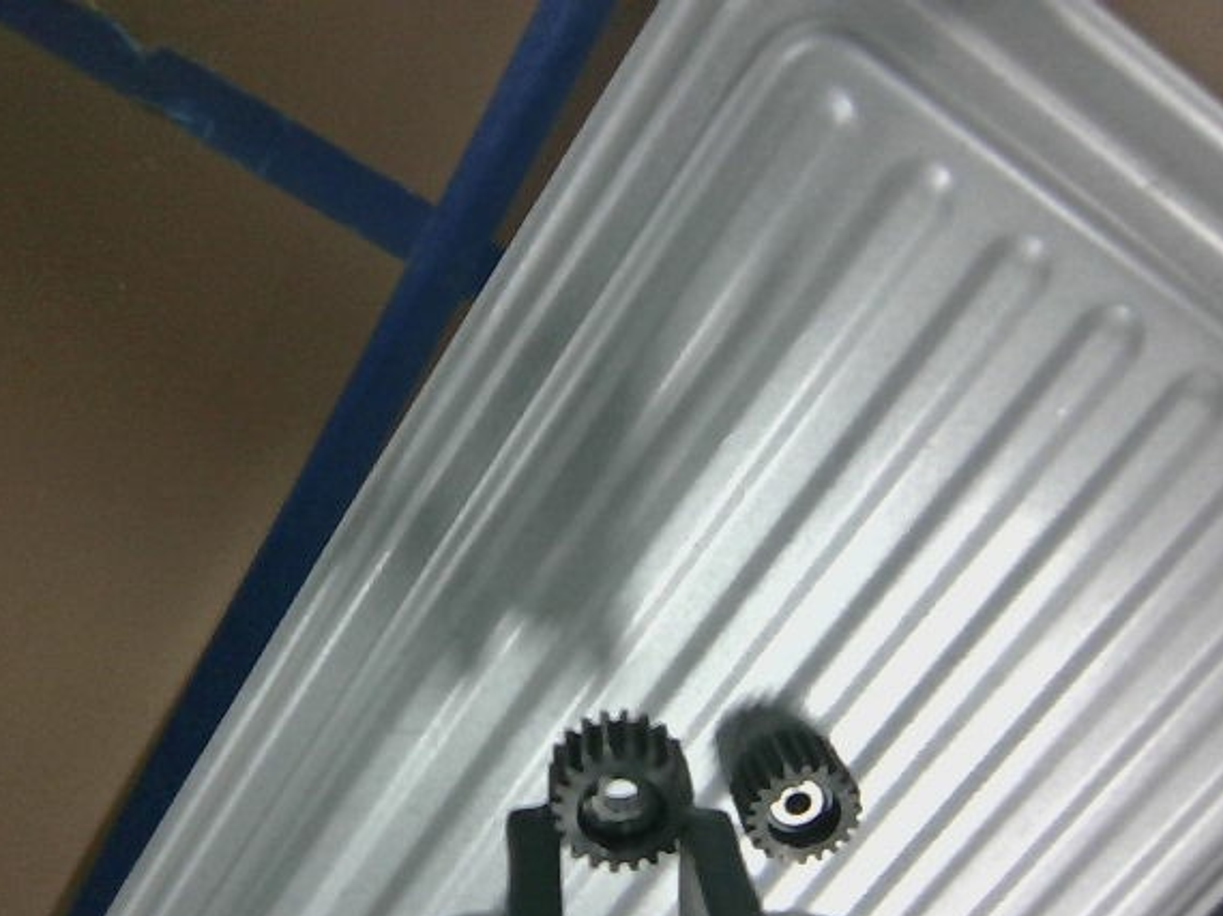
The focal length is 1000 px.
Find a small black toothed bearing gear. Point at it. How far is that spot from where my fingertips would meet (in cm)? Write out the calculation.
Where the fingertips would meet: at (618, 874), depth ≈ 16.0 cm
Small black toothed bearing gear: at (619, 773), depth ≈ 15.6 cm
Ahead = object depth − fingertip depth = 15.6 − 16.0 = -0.4 cm
Right of the fingertips ≈ 0.0 cm
Down from the fingertips ≈ -1.7 cm
Distance = √(ahead² + right² + down²) = √((-0.4)² + 0.0² + (-1.7)²) = 1.7 cm
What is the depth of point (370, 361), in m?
0.165
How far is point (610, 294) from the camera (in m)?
0.160
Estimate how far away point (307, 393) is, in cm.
16.6
